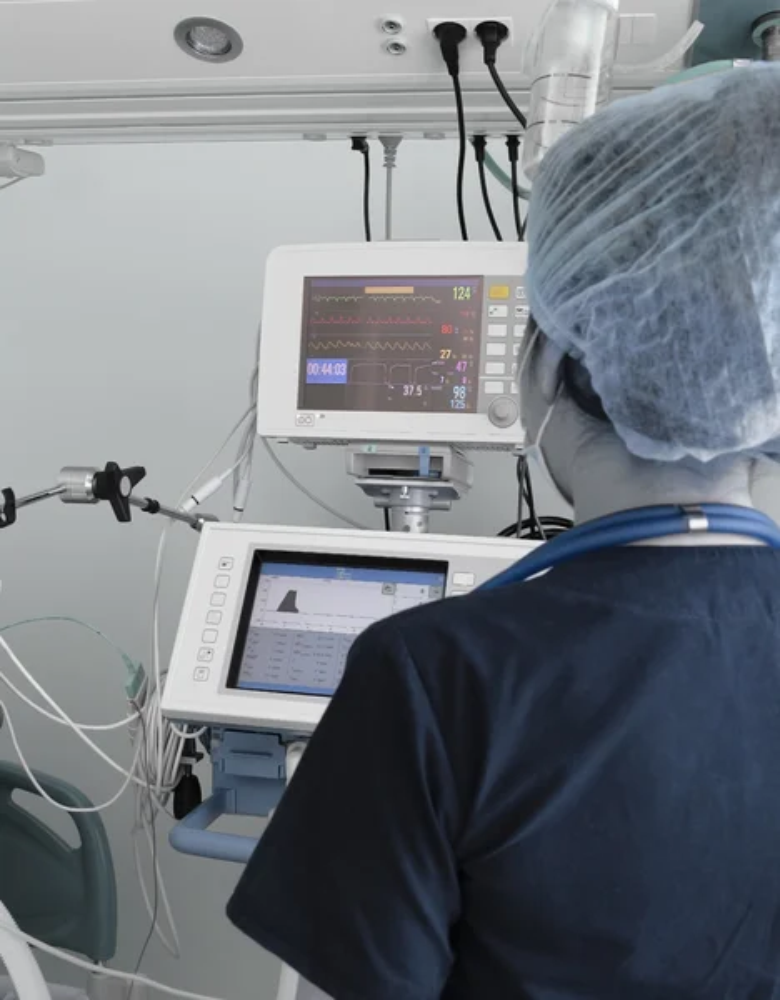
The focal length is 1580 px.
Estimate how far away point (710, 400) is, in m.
1.160
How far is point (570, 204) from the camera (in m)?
1.203
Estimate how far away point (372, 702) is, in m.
1.140
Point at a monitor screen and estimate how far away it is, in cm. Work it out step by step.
Location: (319, 615)
Endpoints: (230, 665), (440, 562)
Size in pixels = √((440 − 230)² + (665 − 562)²) = 234 px
Physical size ≈ 25.0 cm
Depth = focal length × physical size ÷ size in pixels = 1580 × 25.0 ÷ 234 = 168.8 cm
